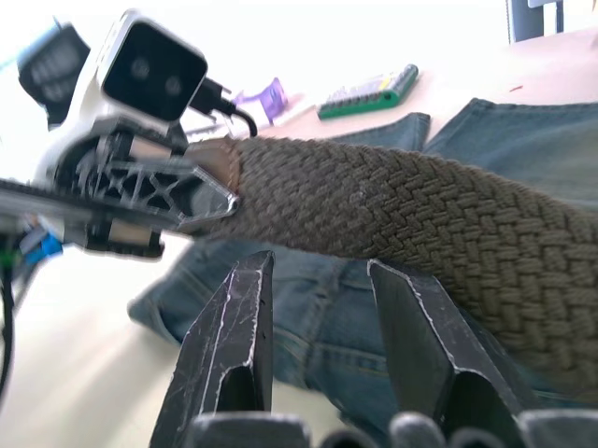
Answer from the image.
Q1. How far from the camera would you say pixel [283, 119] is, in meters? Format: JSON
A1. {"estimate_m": 0.693}

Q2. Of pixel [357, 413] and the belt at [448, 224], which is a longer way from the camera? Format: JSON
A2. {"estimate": "pixel [357, 413]"}

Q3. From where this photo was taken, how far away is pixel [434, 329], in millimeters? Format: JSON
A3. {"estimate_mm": 64}

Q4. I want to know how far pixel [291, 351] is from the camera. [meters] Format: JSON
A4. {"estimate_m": 0.239}

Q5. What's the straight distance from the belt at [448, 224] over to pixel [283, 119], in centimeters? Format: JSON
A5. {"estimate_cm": 64.1}

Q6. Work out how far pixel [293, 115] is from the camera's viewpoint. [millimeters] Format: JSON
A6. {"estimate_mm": 694}

